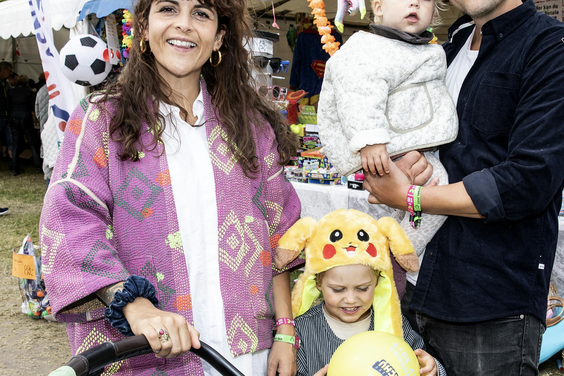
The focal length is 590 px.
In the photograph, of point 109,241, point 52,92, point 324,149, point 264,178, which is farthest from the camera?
point 52,92

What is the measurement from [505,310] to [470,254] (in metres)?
0.18

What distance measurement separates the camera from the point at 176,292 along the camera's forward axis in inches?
57.4

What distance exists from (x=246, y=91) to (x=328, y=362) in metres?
0.86

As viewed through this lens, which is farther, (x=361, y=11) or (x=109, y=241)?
(x=361, y=11)

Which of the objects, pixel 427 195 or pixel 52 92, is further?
pixel 52 92

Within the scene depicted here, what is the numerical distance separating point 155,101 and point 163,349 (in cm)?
61

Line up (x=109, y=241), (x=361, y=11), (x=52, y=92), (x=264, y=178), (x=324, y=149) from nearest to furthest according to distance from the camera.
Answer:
(x=109, y=241) < (x=264, y=178) < (x=324, y=149) < (x=361, y=11) < (x=52, y=92)

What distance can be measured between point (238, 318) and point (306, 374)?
0.41 meters

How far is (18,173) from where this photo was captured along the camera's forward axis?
40.8 feet

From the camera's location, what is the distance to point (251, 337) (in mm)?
1545

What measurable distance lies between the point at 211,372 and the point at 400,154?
2.88 feet

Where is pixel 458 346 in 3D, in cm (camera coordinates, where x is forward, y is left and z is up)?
(168, -52, -47)

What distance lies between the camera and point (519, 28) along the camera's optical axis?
5.40 ft

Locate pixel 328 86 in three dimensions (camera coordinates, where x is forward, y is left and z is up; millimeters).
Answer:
(2068, -166, 356)

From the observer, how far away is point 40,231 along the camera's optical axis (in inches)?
55.5

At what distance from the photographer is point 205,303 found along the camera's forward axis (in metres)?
1.50

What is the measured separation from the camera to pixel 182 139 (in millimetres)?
1533

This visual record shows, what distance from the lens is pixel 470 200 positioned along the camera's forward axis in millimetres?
1516

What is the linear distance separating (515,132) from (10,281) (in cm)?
552

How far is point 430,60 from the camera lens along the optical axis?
6.17 feet

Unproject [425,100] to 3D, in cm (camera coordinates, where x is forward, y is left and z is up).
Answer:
(183, -45, 27)

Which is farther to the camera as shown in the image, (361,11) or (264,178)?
(361,11)
